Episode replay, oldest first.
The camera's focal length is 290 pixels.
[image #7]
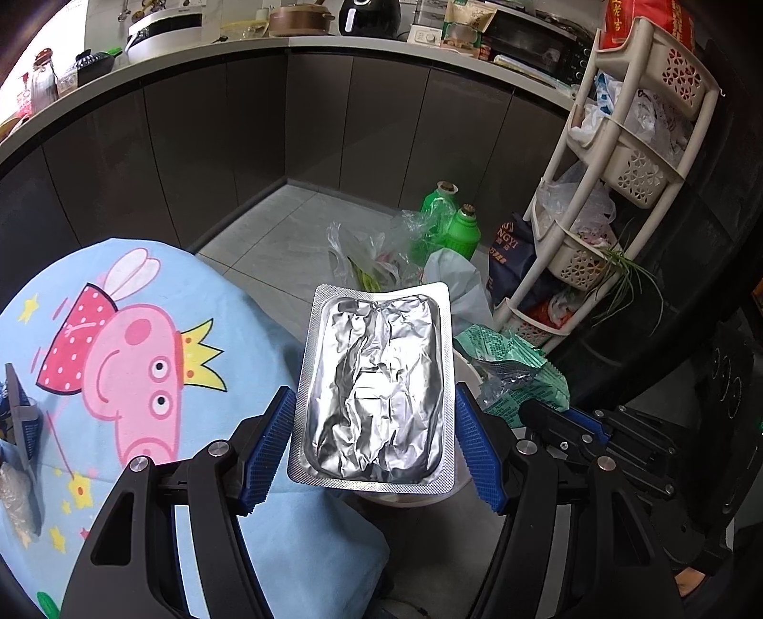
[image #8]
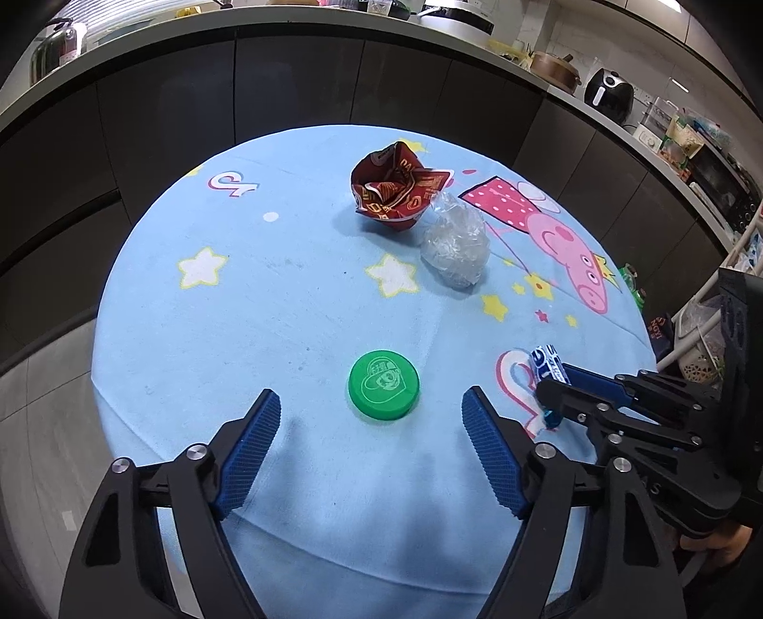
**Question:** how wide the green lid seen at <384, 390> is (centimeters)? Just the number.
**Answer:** 3.7

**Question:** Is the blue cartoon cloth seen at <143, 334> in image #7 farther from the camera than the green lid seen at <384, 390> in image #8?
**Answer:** Yes.

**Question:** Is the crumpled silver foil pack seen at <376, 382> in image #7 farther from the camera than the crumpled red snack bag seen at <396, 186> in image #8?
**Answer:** No.

